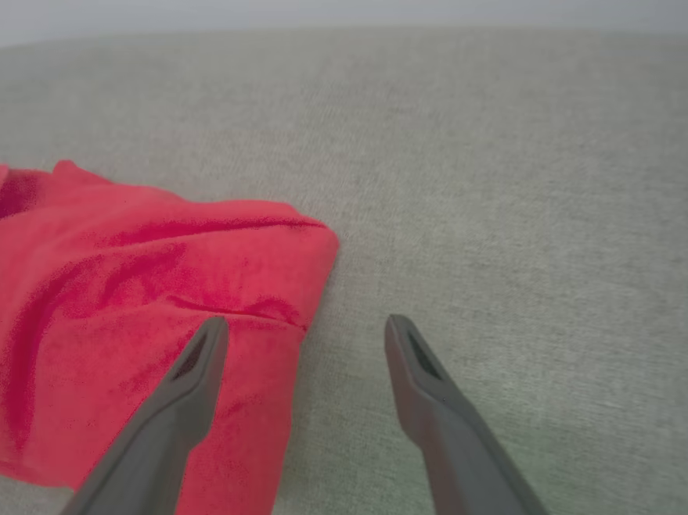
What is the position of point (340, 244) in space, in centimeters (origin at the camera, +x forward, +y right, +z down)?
(20.9, -0.2, -0.7)

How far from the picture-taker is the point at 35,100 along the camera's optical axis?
339 mm

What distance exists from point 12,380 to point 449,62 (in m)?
0.315

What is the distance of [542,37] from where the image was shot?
0.946 ft

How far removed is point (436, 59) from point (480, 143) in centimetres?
9.0

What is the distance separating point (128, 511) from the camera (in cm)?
5.3

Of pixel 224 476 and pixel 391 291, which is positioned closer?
pixel 224 476

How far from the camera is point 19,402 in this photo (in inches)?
5.60

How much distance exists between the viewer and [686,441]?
0.510ft

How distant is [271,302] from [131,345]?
58 millimetres

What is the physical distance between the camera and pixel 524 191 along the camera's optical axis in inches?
8.48

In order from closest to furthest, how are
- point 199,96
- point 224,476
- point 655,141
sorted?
point 224,476
point 655,141
point 199,96

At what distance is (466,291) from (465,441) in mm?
124

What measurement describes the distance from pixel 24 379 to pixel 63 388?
2.1 cm

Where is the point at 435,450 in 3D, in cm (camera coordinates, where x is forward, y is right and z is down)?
(7.7, 1.8, 3.8)

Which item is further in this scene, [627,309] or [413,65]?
[413,65]

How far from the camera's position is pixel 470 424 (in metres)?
0.076

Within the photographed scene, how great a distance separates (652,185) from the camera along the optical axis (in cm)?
21.1

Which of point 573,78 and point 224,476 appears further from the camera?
point 573,78

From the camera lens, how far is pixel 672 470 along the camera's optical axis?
0.151m

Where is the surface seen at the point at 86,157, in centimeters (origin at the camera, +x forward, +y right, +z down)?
(27.5, -19.9, -7.8)

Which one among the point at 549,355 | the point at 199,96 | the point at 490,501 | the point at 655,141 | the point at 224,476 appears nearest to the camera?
the point at 490,501

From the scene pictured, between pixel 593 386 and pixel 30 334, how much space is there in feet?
0.769
